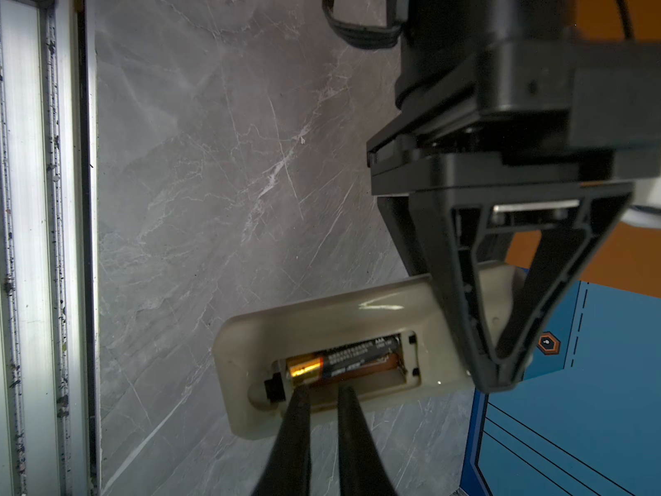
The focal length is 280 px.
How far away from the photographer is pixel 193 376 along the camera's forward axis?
31.7 centimetres

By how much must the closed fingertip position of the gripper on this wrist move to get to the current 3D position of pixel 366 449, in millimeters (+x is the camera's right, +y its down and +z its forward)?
(10, -3, -28)

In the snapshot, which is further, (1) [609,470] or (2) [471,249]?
(1) [609,470]

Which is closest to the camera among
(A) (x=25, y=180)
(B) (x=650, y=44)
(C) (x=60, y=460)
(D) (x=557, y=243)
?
(B) (x=650, y=44)

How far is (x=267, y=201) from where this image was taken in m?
0.33

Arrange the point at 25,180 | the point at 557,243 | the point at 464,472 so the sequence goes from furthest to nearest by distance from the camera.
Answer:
the point at 464,472 → the point at 25,180 → the point at 557,243

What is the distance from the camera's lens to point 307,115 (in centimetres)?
33.6

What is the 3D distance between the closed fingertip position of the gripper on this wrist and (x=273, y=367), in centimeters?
2.4

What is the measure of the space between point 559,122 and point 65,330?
36.0 centimetres

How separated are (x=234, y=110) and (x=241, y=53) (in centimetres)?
5.5

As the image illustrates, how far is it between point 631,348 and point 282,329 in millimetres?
675

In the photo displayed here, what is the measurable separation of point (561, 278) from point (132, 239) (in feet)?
1.04

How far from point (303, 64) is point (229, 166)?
0.14 m

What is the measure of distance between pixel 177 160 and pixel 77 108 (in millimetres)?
80

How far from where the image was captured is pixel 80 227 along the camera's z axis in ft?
0.80

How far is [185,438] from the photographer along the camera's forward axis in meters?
0.32

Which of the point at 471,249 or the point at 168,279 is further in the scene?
the point at 168,279

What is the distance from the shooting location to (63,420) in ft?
0.86

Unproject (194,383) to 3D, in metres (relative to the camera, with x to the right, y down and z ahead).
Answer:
(-0.153, 0.143, 0.318)

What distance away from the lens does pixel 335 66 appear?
346 mm

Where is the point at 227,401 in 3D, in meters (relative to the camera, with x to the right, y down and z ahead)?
(-0.041, 0.056, 0.111)

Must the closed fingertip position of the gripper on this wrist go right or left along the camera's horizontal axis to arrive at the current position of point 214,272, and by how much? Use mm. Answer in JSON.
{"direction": "left", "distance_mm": 127}

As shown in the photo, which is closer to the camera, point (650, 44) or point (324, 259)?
point (650, 44)

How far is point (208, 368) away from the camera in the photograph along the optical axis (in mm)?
324

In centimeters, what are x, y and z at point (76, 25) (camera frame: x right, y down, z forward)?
(-20.7, -17.0, 22.1)

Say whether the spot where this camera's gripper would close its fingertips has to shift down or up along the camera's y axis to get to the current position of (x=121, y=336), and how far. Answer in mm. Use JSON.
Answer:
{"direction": "down", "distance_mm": 33}

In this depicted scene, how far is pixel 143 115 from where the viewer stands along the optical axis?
0.25 metres
